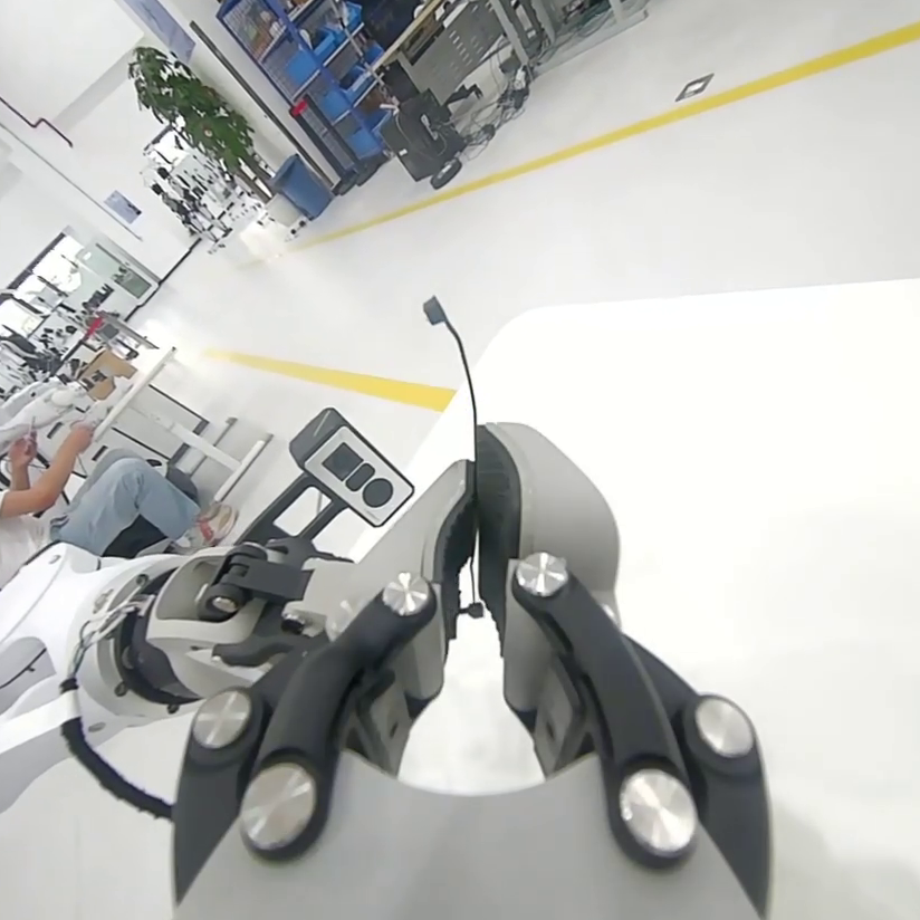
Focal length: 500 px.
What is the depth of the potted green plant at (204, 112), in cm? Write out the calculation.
True size ~ 51.4 cm
Edge pixels: (184, 138), (219, 94)
Size in pixels = sqrt((219 - 184)**2 + (138 - 94)**2) = 56 px
Distance = focal length * true size / size in pixels = 500 * 51.4 / 56 = 458.9 cm
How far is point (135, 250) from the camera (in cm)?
558.1
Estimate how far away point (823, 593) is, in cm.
25.8
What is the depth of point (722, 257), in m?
1.43
